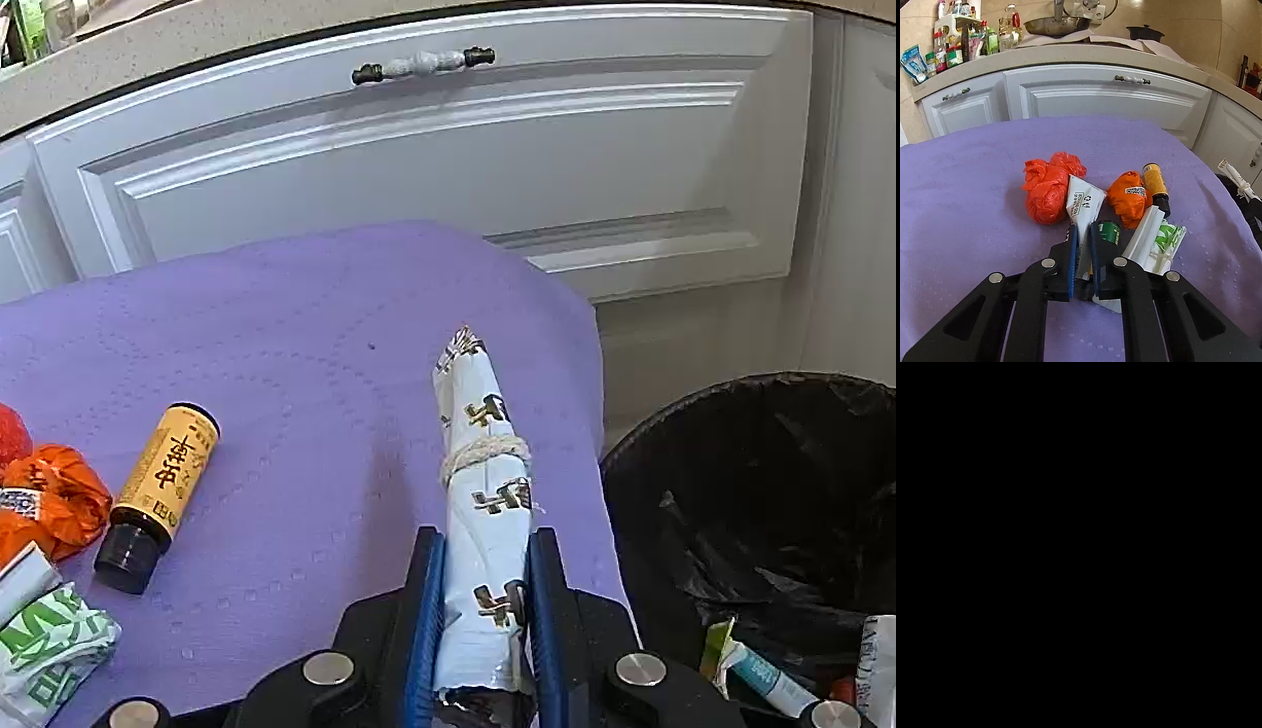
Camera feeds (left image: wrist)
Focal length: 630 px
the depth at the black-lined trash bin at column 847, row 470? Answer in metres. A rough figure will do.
0.32
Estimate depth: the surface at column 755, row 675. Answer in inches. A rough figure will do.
10
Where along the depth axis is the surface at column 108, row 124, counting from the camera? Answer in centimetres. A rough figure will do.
49
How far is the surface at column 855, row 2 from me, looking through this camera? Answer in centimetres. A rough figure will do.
42
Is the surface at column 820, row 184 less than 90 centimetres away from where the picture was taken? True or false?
True
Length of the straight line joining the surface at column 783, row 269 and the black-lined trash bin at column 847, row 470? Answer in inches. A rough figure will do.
16
